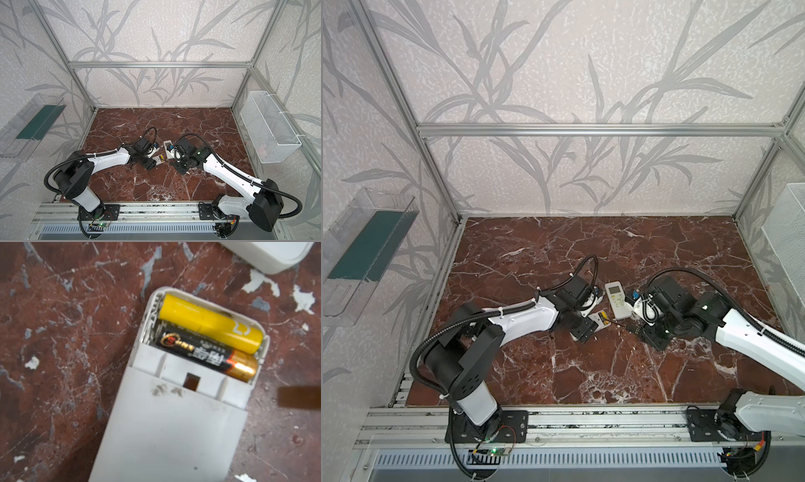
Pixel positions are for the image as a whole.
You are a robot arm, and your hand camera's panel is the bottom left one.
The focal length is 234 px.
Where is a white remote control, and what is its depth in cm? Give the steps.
Pixel: (162, 453)
Endpoints: (105, 431), (228, 471)
Apparent span = √((228 - 105)² + (471 - 431)²) = 129 px
Real span ≈ 5.2 cm
Distance = focal length × real span / apparent span = 234 × 5.2 / 129 = 9.4 cm
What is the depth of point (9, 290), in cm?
10.5
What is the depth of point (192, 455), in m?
0.092
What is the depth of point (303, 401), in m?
0.111
